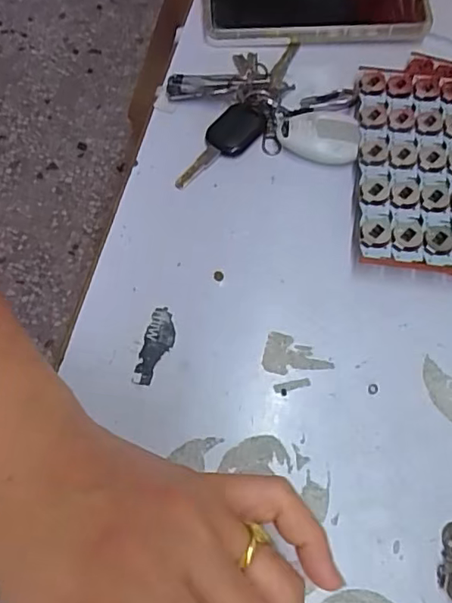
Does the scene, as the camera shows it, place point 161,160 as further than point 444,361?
Yes

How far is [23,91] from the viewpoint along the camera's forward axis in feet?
4.575

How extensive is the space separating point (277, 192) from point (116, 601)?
9.96 inches

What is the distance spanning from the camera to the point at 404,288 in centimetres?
32.2

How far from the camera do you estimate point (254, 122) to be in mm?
366

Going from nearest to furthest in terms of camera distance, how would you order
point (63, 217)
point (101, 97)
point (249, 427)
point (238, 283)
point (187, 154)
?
point (249, 427)
point (238, 283)
point (187, 154)
point (63, 217)
point (101, 97)

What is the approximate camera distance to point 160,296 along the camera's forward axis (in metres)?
0.318

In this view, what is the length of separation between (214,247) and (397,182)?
0.117 metres

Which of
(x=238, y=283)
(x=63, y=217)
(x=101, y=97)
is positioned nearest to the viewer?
(x=238, y=283)

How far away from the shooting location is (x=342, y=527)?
271 mm

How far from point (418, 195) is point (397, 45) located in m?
0.148

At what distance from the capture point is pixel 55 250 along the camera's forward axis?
3.885ft

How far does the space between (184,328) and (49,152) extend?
112.2 cm

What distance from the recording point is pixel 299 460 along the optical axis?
28.3cm

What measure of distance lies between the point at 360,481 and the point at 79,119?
4.145 feet

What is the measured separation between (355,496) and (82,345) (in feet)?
0.527

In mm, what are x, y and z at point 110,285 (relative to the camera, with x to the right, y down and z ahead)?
(-67, -9, 316)

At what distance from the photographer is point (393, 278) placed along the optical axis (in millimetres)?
323

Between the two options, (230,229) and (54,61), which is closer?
(230,229)

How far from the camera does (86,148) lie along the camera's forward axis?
1316mm

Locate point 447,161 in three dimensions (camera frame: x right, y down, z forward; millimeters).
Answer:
(138, -87, 346)

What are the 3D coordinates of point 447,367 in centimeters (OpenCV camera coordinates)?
(12.2, 3.6, 30.8)

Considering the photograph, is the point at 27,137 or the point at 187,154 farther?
the point at 27,137
